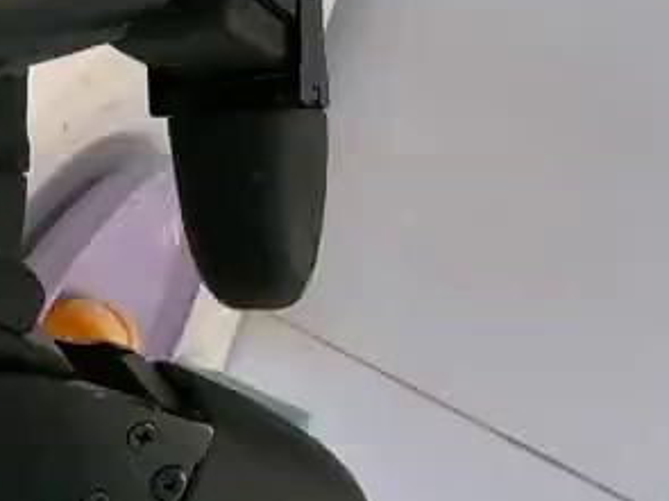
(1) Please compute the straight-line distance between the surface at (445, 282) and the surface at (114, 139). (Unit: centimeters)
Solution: 33.6 cm
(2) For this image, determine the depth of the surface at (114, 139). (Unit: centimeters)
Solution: 36.1 cm
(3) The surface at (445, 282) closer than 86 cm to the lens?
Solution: yes
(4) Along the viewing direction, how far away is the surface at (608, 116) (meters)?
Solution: 0.564 m
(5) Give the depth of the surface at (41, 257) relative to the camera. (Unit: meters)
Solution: 0.301 m
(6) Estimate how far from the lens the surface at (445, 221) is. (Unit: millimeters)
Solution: 629 mm
